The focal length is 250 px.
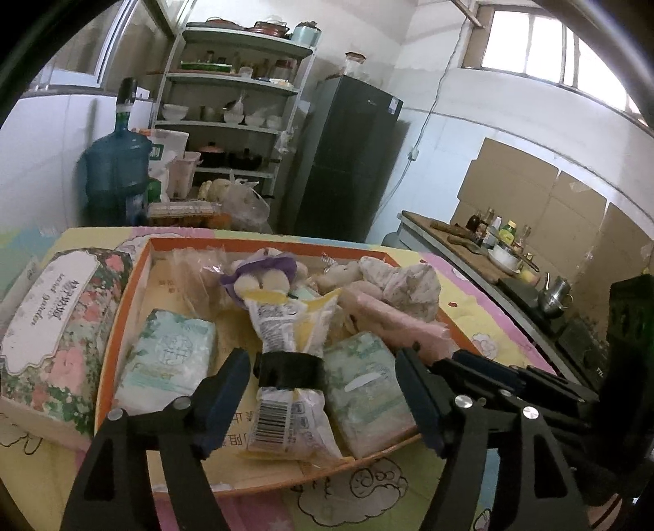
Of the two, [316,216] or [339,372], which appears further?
[316,216]

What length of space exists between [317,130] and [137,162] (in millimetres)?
1339

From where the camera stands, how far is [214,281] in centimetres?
17.7

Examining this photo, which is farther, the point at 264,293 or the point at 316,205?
the point at 316,205

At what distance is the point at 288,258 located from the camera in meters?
0.176

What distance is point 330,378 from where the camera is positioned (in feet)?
0.504

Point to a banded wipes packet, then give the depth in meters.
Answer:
[285, 339], 0.147 meters

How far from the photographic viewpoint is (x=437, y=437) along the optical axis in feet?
0.215

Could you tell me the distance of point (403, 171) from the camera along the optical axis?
184.6cm

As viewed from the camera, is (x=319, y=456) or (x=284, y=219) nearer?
(x=319, y=456)

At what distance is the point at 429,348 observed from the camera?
0.155 m

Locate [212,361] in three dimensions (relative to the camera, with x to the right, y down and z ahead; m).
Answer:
(-0.072, 0.049, 0.145)

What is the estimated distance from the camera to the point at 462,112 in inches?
49.77

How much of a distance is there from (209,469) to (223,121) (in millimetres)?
1961

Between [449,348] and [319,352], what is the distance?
87mm

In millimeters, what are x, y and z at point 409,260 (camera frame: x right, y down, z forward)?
(157, -45, 447)

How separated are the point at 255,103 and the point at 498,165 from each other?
5.878 feet

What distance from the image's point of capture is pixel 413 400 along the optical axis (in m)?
0.091
